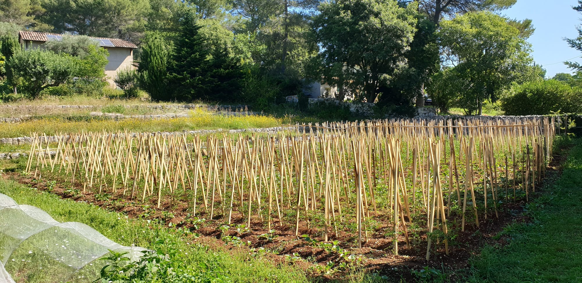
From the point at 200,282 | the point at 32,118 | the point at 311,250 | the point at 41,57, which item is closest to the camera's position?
the point at 200,282

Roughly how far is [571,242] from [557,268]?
69 cm

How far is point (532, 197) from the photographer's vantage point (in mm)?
5672

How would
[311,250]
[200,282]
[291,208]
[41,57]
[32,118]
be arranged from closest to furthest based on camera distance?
[200,282]
[311,250]
[291,208]
[32,118]
[41,57]

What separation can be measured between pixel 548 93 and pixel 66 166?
19.8 metres

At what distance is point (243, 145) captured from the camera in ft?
16.8

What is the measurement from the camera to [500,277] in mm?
3291

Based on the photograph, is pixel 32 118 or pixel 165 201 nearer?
pixel 165 201

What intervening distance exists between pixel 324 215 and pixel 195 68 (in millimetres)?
18226

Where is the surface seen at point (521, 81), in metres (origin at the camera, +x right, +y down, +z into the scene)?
(10.36, -2.69, 17.58)

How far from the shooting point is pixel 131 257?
2969 millimetres

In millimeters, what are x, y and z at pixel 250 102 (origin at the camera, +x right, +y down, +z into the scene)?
(-2286, -2236, 22344)

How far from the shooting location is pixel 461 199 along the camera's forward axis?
5148mm

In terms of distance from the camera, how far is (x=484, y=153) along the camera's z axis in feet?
16.1

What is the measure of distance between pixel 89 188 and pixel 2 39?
22.1m

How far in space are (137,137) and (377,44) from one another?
1508 cm

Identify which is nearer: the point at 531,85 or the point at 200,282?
the point at 200,282

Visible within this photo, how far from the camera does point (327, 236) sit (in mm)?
4246

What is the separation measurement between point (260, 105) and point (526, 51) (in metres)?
12.9

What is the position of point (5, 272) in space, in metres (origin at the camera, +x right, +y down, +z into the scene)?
(-2.17, 1.00, 2.97)

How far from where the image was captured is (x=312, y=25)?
21.8 meters

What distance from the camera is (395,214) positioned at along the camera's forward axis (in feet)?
13.0

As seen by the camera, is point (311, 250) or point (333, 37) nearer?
point (311, 250)
